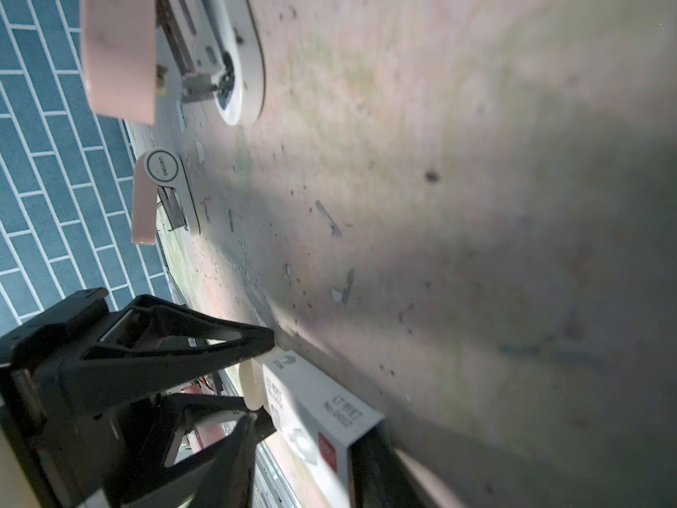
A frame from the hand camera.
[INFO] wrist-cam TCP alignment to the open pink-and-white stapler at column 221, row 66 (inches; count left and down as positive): 0.9, -3.9
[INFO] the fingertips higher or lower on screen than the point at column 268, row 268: lower
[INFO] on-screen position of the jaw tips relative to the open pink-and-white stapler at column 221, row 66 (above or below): below
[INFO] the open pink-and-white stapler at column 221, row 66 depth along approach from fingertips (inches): 1.6
